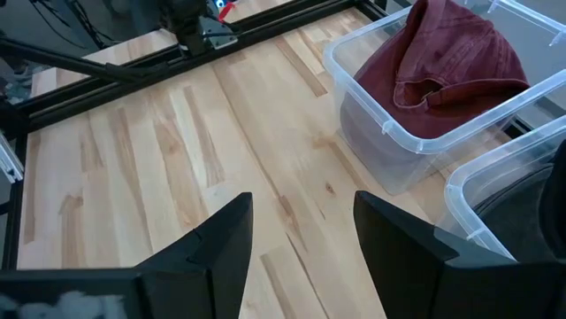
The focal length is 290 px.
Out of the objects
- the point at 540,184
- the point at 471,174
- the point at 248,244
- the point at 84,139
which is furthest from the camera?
the point at 84,139

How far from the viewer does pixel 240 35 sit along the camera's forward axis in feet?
1.980

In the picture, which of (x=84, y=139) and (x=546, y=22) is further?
(x=84, y=139)

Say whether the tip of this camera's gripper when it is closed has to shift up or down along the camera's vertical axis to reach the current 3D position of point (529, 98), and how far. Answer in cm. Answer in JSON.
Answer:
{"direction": "up", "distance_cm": 7.6}

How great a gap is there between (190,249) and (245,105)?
47.2cm

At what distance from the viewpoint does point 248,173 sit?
44.4 cm

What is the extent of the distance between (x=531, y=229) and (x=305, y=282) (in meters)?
0.246

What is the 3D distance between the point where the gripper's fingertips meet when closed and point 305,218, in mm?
293

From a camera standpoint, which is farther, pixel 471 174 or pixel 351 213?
pixel 351 213

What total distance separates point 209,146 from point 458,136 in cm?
35.7

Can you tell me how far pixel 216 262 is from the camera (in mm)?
63

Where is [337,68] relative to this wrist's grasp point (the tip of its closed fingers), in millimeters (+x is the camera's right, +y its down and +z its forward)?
(54, -123, 226)

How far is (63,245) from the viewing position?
411 millimetres

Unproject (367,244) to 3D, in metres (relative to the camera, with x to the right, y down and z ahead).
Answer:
(0.028, 0.028, 0.094)

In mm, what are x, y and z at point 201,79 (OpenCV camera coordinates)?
(-161, -158, 572)

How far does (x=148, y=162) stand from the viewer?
0.476 meters

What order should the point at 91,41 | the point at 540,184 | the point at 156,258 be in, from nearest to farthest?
the point at 156,258, the point at 540,184, the point at 91,41

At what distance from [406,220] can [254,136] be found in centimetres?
41.3

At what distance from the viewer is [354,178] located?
418 mm

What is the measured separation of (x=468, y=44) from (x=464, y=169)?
0.179 m

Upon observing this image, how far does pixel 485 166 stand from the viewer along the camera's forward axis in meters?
0.245

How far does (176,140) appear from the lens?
0.495 meters

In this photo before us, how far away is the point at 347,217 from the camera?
1.275ft

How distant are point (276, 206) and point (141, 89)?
15.05 inches

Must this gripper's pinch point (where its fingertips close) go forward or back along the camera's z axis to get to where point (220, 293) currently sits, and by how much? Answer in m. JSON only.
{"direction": "back", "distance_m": 0.042}

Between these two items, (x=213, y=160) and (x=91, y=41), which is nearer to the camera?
(x=213, y=160)

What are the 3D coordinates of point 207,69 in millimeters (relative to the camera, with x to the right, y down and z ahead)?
(-153, -181, 585)
